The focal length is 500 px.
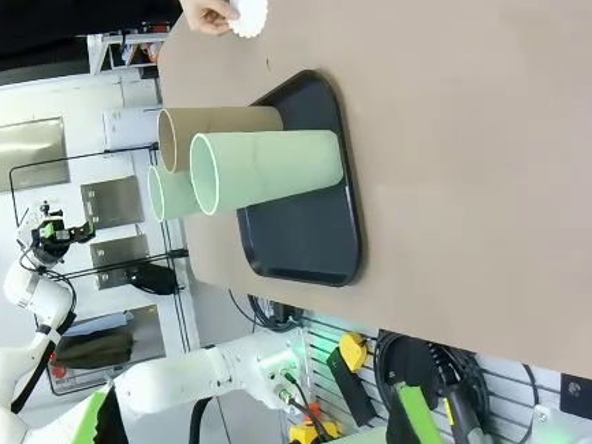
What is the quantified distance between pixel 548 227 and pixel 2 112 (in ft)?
14.608

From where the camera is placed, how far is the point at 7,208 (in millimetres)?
3733

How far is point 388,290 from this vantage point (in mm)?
531

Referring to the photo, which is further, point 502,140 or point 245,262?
point 245,262

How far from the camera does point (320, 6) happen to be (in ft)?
1.803

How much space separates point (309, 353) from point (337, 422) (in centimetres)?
16.1

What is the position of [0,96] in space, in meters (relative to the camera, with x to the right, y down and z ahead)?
(-2.550, -1.166, 3.718)

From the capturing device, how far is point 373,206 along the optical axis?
534mm

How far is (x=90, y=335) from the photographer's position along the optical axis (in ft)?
12.739

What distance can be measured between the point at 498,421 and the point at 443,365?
10.9 centimetres

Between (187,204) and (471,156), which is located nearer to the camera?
(471,156)

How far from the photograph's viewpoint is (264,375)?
1.034 m

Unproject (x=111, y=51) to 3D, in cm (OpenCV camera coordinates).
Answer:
(-133.3, -129.3, 335.0)

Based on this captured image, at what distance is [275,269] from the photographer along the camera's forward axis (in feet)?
2.529

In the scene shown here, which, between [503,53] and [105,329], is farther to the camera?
[105,329]

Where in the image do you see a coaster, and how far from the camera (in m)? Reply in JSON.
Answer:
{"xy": [246, 7], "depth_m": 0.706}

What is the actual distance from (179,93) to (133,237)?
338.0cm

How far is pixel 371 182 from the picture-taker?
1.743 ft
